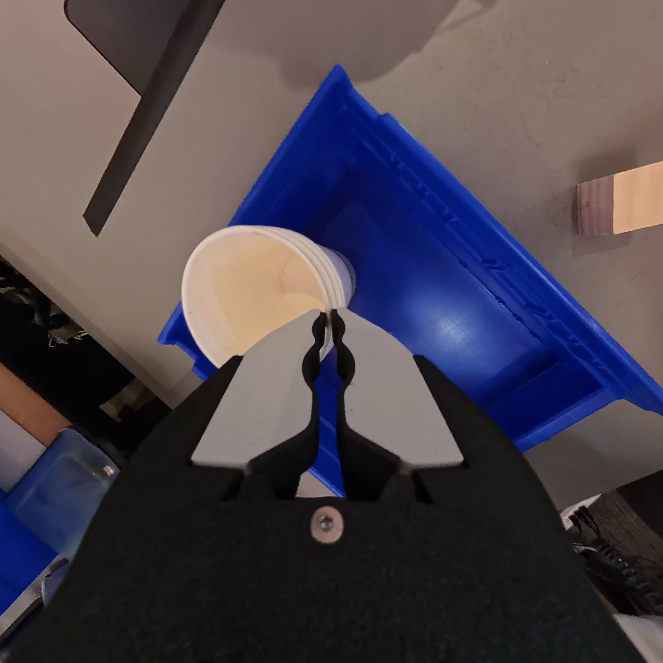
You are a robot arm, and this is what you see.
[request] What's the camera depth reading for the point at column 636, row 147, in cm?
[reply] 20.4 cm
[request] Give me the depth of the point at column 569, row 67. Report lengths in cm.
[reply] 19.7 cm
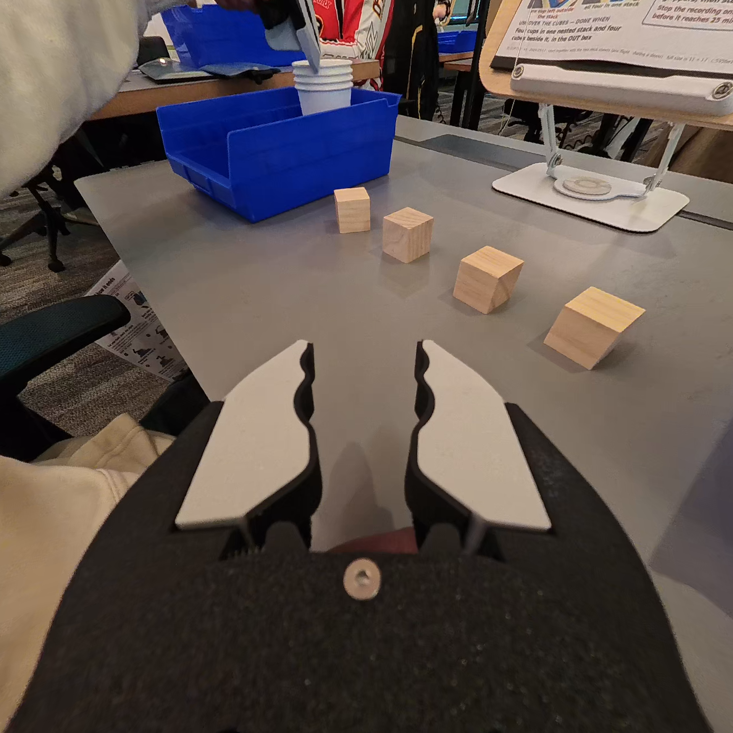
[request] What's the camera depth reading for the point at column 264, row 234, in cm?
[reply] 39.1 cm
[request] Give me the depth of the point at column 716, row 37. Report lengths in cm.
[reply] 26.7 cm
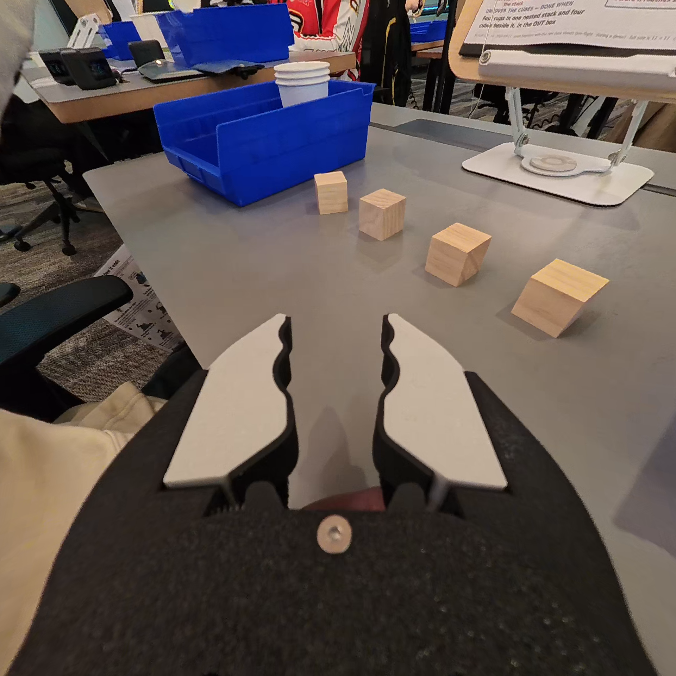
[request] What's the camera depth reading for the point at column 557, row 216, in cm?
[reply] 35.1 cm
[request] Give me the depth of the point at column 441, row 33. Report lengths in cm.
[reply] 228.7 cm
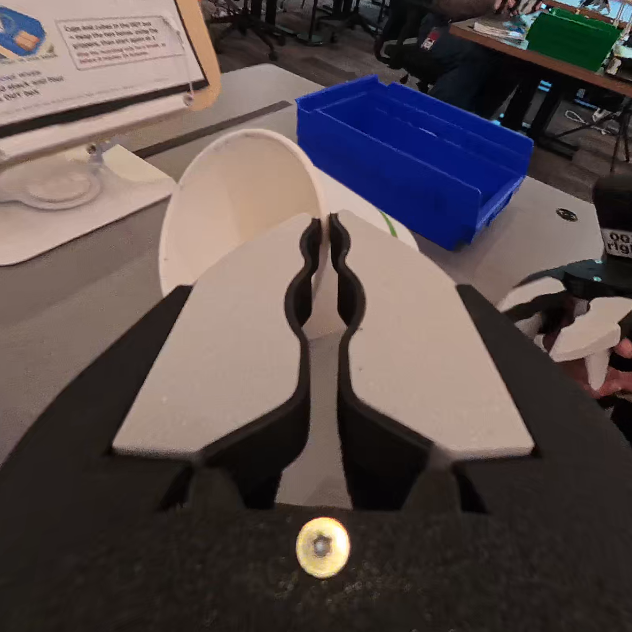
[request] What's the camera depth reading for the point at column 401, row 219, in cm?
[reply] 55.9 cm
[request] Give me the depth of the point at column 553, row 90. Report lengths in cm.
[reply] 236.3 cm
